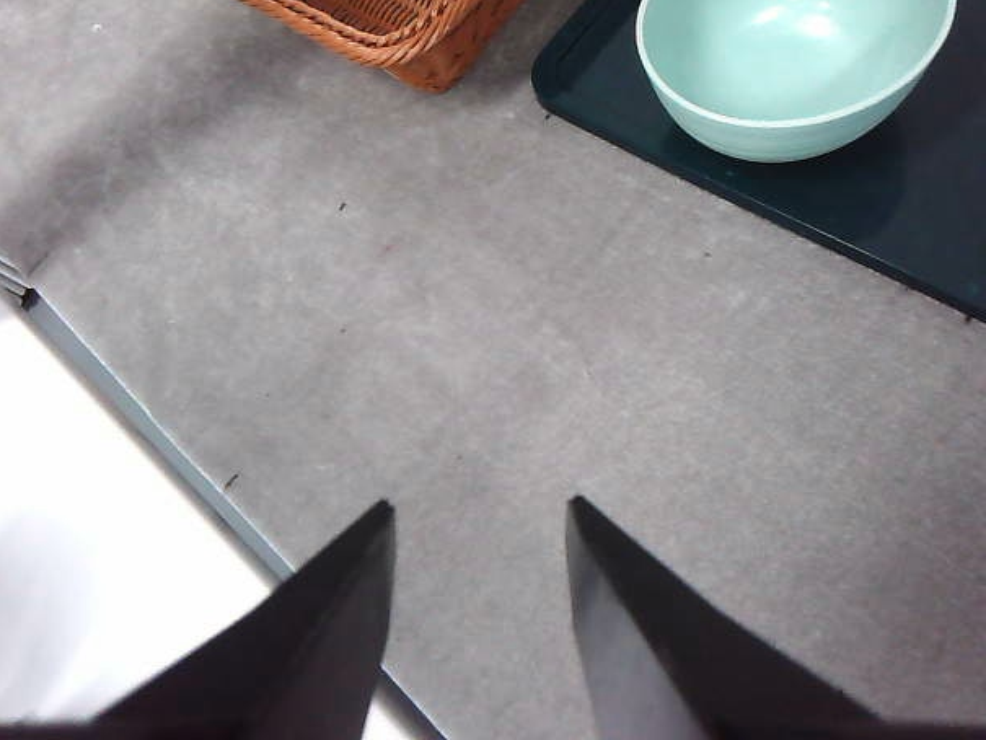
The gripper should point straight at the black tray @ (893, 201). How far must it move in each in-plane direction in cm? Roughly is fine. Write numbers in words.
Right: eighteen centimetres, up: two centimetres.
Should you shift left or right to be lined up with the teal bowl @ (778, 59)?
Right.
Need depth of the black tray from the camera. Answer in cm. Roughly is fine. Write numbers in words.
Thirty-one centimetres.
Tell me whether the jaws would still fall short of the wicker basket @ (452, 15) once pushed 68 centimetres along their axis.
Nope.
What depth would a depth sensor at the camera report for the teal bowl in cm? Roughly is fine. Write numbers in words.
Thirty-five centimetres.
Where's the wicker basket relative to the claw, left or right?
Left.
